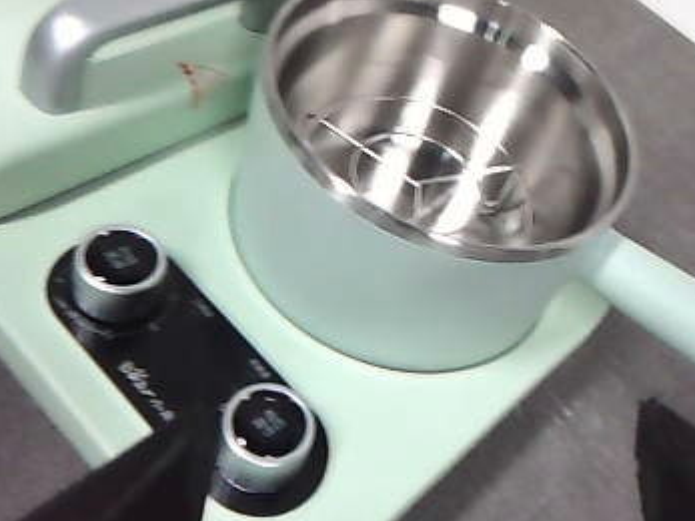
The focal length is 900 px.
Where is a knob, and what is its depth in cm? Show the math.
Pixel: (119, 261)
Edge pixels: (120, 227), (120, 323)
Size in pixels = 323 - 227 = 96 px
Physical size ~ 3.7 cm
Depth = focal length * physical size / size in pixels = 900 * 3.7 / 96 = 34.7 cm
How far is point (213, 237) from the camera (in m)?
0.386
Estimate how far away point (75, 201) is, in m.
0.372
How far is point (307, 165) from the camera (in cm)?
31.5
